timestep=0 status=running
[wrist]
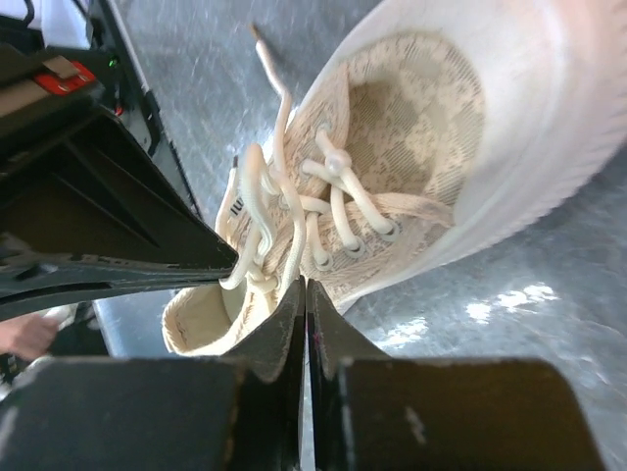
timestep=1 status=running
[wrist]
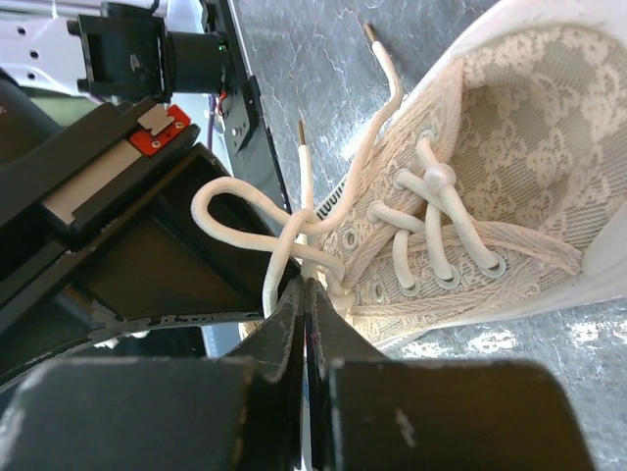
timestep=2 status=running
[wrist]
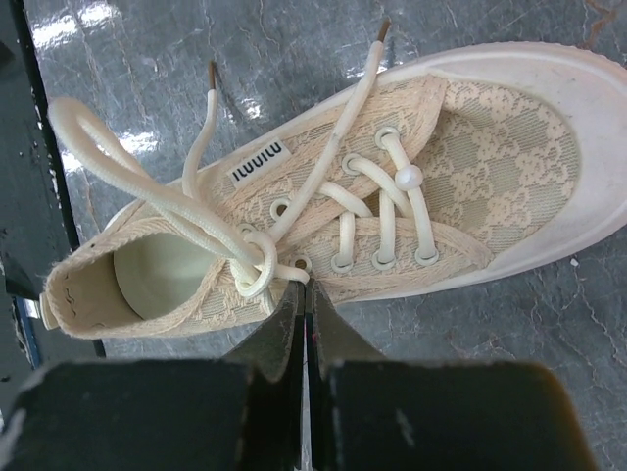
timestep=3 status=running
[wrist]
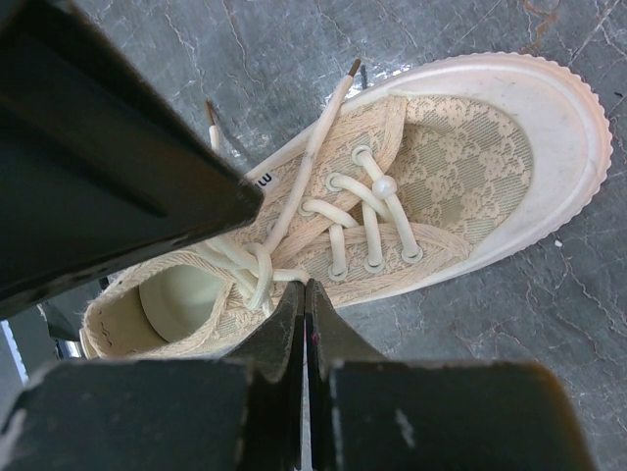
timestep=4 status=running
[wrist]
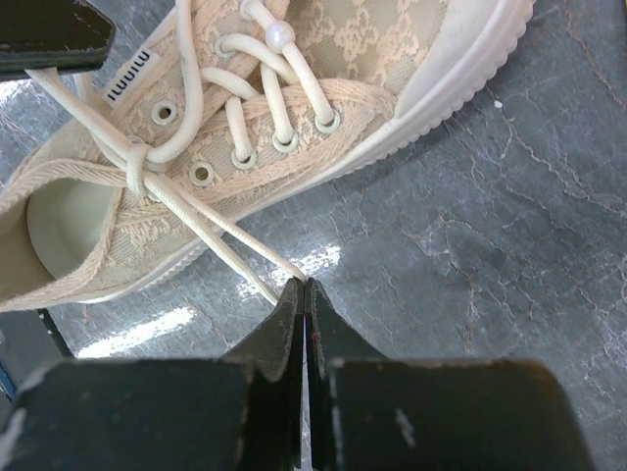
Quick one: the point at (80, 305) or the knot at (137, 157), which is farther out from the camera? the point at (80, 305)
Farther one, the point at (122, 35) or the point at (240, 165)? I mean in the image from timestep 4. the point at (122, 35)
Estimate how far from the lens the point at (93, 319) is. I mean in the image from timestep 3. ~6.9 inches
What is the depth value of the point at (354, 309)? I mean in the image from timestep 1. ~6.2 inches
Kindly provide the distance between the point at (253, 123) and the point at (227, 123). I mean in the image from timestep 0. ~1.3 inches
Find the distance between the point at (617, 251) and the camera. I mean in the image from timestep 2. ~6.6 inches
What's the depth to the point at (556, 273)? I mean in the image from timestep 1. ~4.1 inches
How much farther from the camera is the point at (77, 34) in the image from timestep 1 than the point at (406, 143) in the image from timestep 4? 6.8 inches
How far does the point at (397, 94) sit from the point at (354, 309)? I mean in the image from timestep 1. ~4.1 inches
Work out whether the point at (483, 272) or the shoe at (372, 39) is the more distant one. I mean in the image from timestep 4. the point at (483, 272)
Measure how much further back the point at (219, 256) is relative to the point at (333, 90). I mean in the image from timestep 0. ~0.8 inches
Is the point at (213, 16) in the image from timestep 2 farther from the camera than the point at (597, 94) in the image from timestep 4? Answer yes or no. yes
